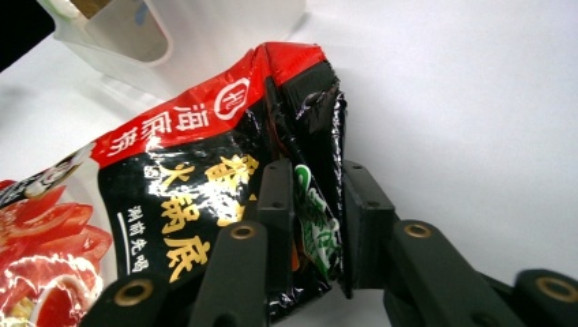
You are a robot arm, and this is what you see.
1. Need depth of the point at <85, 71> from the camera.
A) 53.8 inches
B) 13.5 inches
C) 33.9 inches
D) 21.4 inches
B
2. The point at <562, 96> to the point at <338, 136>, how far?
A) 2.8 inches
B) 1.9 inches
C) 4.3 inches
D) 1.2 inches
C
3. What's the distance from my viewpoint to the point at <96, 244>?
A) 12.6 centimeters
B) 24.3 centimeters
A
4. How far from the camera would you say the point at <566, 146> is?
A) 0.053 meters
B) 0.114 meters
B
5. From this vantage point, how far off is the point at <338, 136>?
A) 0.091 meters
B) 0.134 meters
A
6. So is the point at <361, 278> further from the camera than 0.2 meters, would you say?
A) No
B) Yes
A
